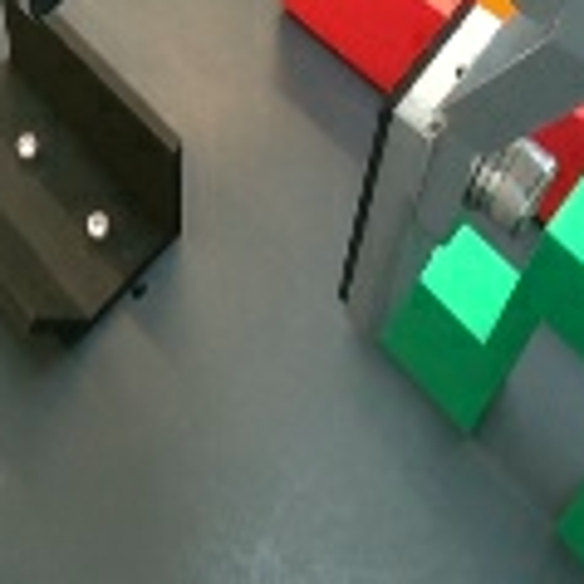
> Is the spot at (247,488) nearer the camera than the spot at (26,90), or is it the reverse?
the spot at (247,488)
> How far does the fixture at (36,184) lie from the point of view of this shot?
approx. 348 millimeters
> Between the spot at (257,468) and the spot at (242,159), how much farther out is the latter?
approx. 64 millimeters
